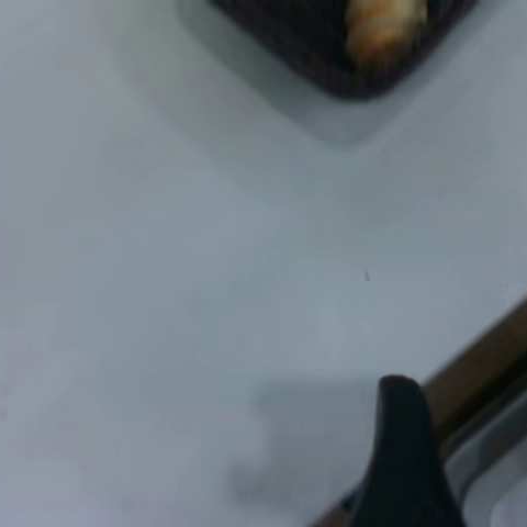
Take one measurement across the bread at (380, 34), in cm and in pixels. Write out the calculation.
Real size ≈ 5.0 cm
Edges: (348, 34), (419, 34)
Size in the image = 419 - 348 = 71 px
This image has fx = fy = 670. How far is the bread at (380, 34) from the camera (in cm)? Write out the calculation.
Depth = focal length * real size / size in the image = 670 * 5.0 / 71 = 47.2 cm
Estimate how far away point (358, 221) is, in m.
0.506
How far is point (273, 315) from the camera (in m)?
0.500
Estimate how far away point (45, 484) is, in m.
0.491
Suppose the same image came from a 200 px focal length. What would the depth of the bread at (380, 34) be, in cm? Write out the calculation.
Depth = focal length * real size / size in the image = 200 * 5.0 / 71 = 14.1 cm
